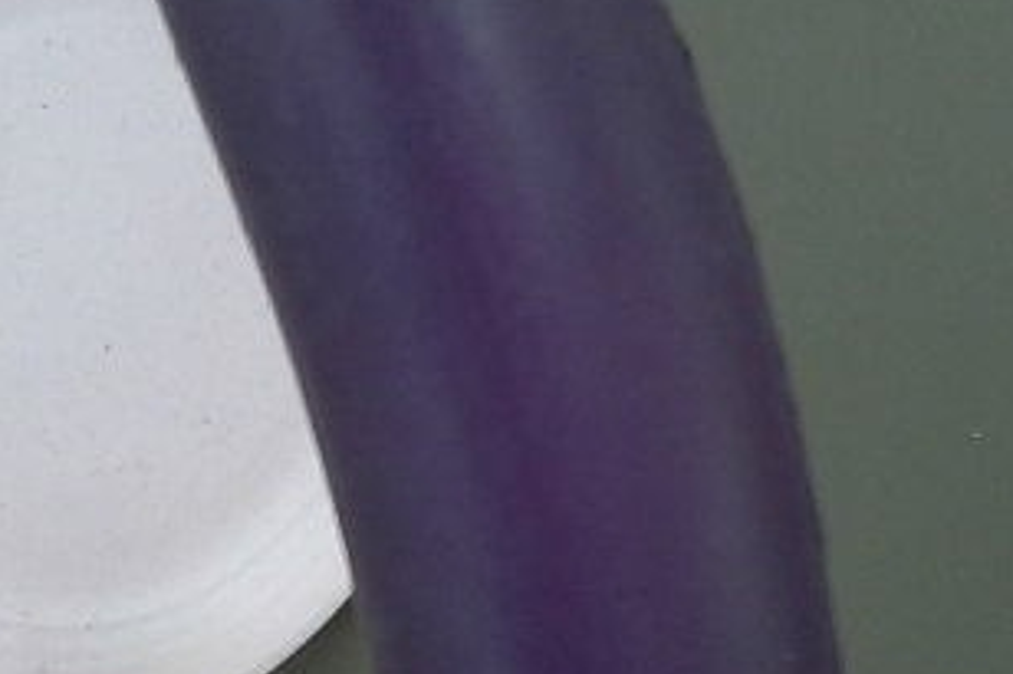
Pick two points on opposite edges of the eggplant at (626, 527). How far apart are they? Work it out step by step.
True size: about 3.5 cm
Edge pixels: (357, 589), (809, 485)
Size in pixels = sqrt((809 - 357)^2 + (589 - 485)^2) = 464 px
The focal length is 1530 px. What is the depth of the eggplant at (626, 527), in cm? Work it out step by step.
Distance from the camera = focal length * true size / size in pixels = 1530 * 3.5 / 464 = 11.5 cm
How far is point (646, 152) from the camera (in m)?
0.108
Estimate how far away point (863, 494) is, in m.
0.301
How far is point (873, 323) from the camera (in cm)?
30.1
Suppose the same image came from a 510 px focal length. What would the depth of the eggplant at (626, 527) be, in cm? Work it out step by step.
Distance from the camera = focal length * true size / size in pixels = 510 * 3.5 / 464 = 3.8 cm
